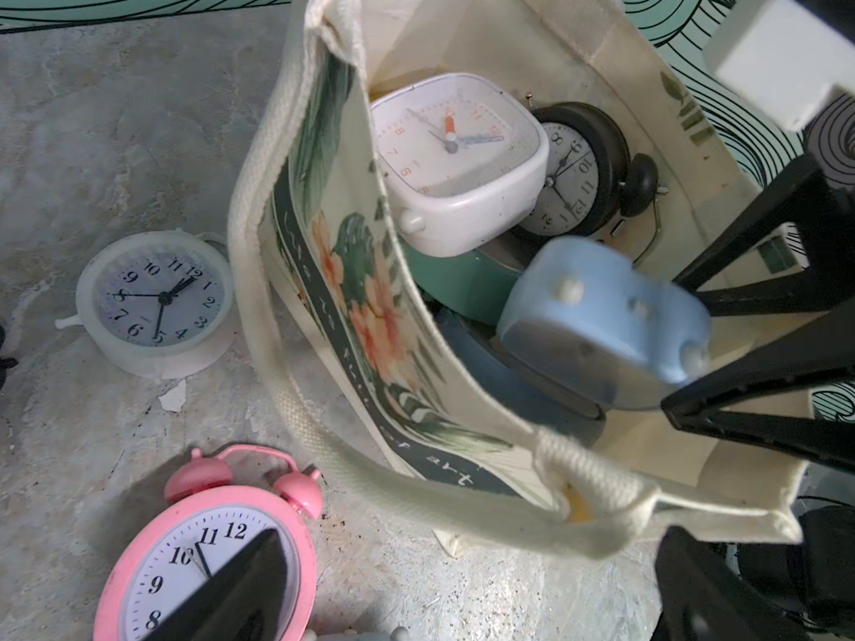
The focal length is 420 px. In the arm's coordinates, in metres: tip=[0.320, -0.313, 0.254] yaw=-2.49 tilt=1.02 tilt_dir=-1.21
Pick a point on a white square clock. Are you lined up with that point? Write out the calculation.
White square clock: pixel (457, 163)
Going straight down, the gripper lands at: (324, 541)
Offset right in the picture: about 0.017 m
Offset up in the picture: about 0.166 m
Picture right, in the arm's axes = (cos(yaw), sin(yaw)) = (cos(-2.49), sin(-2.49)) = (-0.795, -0.606)
Picture up, in the arm's axes = (-sin(yaw), cos(yaw)) = (0.606, -0.795)
Move = offset right * picture right + offset up * picture up = 0.017 * (-0.795, -0.606) + 0.166 * (0.606, -0.795) = (0.087, -0.142) m
Target = tip + move = (0.320, -0.313) + (0.087, -0.142) = (0.407, -0.455) m
Length of the move = sqrt(0.087^2 + (-0.142)^2) = 0.167 m
Lined up (within 0.02 m)? 0.167 >= 0.02, so no
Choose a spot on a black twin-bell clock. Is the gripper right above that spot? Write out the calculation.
Black twin-bell clock: pixel (579, 175)
Going straight down, the gripper lands at: (324, 541)
Offset right in the picture: about 0.101 m
Offset up in the picture: about 0.191 m
Picture right, in the arm's axes = (cos(yaw), sin(yaw)) = (cos(-2.49), sin(-2.49)) = (-0.795, -0.606)
Picture up, in the arm's axes = (-sin(yaw), cos(yaw)) = (0.606, -0.795)
Move = offset right * picture right + offset up * picture up = 0.101 * (-0.795, -0.606) + 0.191 * (0.606, -0.795) = (0.035, -0.213) m
Target = tip + move = (0.320, -0.313) + (0.035, -0.213) = (0.355, -0.526) m
Length of the move = sqrt(0.035^2 + (-0.213)^2) = 0.216 m
Lined up (within 0.02 m)? 0.216 >= 0.02, so no
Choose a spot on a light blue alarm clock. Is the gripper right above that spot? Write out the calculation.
Light blue alarm clock: pixel (606, 321)
Going straight down, the gripper lands at: (324, 541)
Offset right in the picture: about 0.078 m
Offset up in the picture: about 0.079 m
Picture right, in the arm's axes = (cos(yaw), sin(yaw)) = (cos(-2.49), sin(-2.49)) = (-0.795, -0.606)
Picture up, in the arm's axes = (-sin(yaw), cos(yaw)) = (0.606, -0.795)
Move = offset right * picture right + offset up * picture up = 0.078 * (-0.795, -0.606) + 0.079 * (0.606, -0.795) = (-0.014, -0.110) m
Target = tip + move = (0.320, -0.313) + (-0.014, -0.110) = (0.306, -0.423) m
Length of the move = sqrt((-0.014)^2 + (-0.110)^2) = 0.111 m
Lined up (within 0.02 m)? 0.111 >= 0.02, so no
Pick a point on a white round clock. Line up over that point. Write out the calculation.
White round clock: pixel (156, 303)
Going straight down, the gripper lands at: (324, 541)
Offset right in the picture: about -0.131 m
Offset up in the picture: about 0.128 m
Picture right, in the arm's axes = (cos(yaw), sin(yaw)) = (cos(-2.49), sin(-2.49)) = (-0.795, -0.606)
Picture up, in the arm's axes = (-sin(yaw), cos(yaw)) = (0.606, -0.795)
Move = offset right * picture right + offset up * picture up = -0.131 * (-0.795, -0.606) + 0.128 * (0.606, -0.795) = (0.182, -0.022) m
Target = tip + move = (0.320, -0.313) + (0.182, -0.022) = (0.502, -0.335) m
Length of the move = sqrt(0.182^2 + (-0.022)^2) = 0.183 m
Lined up before the move (within 0.02 m)? 0.183 >= 0.02, so no
